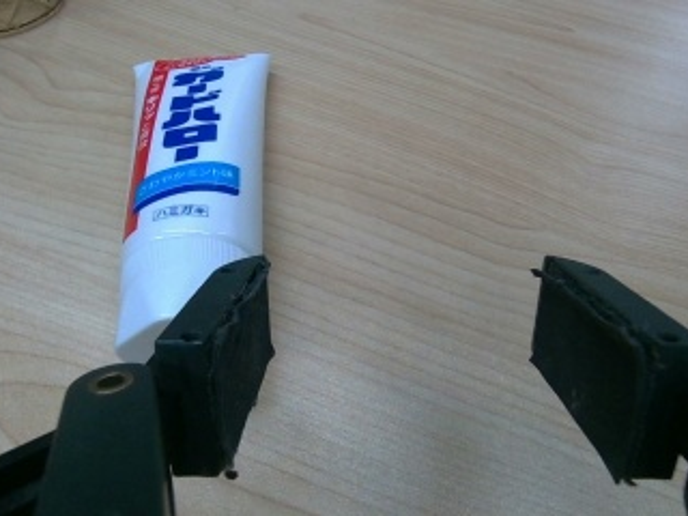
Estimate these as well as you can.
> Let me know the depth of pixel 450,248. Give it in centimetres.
Pixel 450,248 sits about 17.1 centimeters away.
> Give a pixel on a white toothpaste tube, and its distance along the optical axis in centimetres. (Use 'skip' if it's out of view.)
183,183, 13.8 centimeters
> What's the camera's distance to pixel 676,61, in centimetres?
Pixel 676,61 sits about 24.2 centimeters away.
